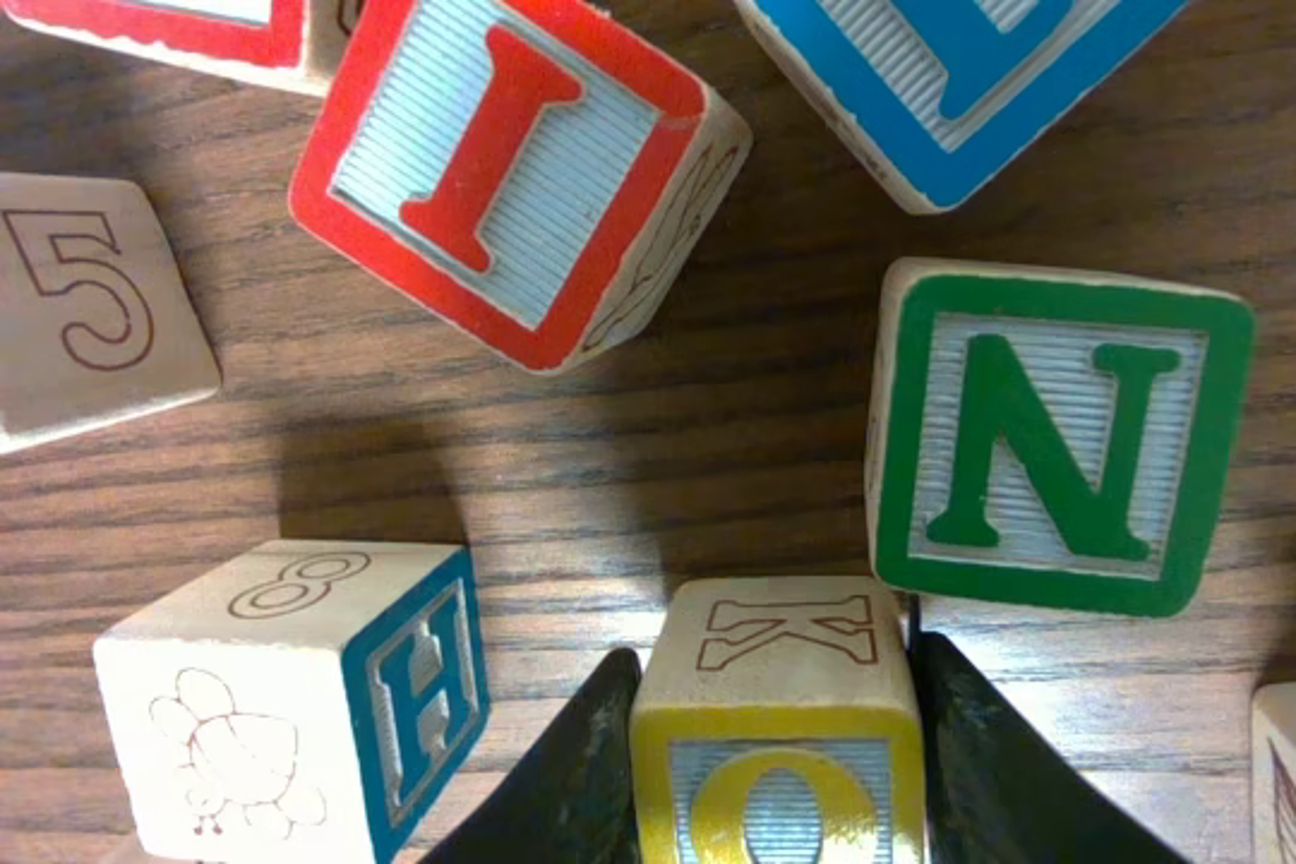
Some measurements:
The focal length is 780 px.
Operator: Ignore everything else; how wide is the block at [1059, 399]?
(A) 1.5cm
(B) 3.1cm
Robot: (B)
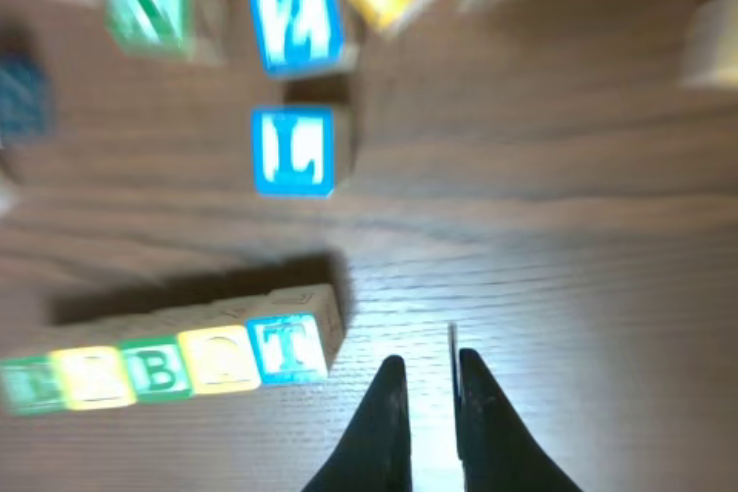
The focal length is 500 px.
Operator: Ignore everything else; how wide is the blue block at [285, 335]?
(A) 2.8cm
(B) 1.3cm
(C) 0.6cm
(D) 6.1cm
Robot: (A)
